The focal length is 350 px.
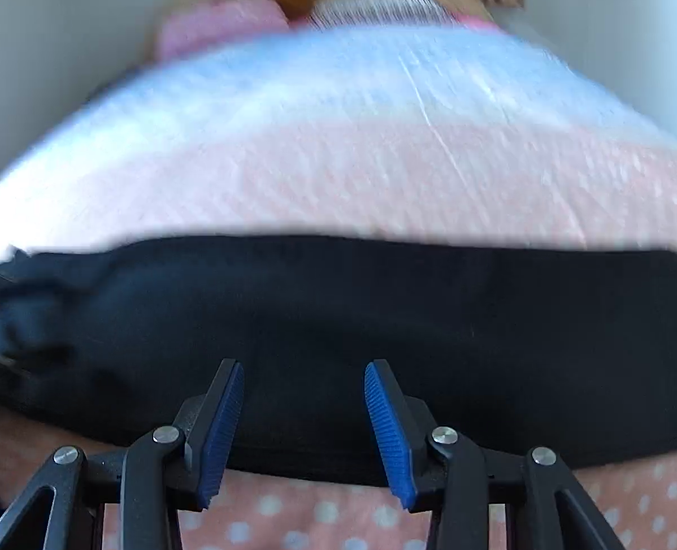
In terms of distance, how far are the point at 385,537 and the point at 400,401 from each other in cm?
7.2

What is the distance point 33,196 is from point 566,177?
31.24 inches

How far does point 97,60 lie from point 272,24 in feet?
4.354

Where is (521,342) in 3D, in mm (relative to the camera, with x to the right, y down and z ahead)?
(92, 33, 154)

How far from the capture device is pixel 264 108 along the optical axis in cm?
48.0

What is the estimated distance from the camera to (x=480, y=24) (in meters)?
1.246

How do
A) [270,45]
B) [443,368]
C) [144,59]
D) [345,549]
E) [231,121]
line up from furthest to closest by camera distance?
[144,59] → [270,45] → [231,121] → [443,368] → [345,549]

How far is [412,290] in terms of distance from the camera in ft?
0.607

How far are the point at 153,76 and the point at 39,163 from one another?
681mm

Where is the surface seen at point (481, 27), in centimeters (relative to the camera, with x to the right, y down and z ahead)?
(65.2, -105.7, 113.0)

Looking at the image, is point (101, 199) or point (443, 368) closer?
point (443, 368)

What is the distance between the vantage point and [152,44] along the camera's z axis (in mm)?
1485

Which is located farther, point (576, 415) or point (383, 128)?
point (383, 128)

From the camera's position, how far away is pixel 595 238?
196 mm

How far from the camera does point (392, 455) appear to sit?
0.082 m

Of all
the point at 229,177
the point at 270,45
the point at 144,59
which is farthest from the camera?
the point at 144,59

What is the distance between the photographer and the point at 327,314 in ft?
0.554

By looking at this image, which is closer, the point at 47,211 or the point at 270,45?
the point at 47,211

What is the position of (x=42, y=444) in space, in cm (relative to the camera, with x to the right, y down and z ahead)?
(-18.7, 11.1, 14.1)

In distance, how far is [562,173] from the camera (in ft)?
0.888

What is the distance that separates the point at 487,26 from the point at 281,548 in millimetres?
1838

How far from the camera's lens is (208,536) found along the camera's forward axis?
0.114 m

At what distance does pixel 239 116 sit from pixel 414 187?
1.114ft
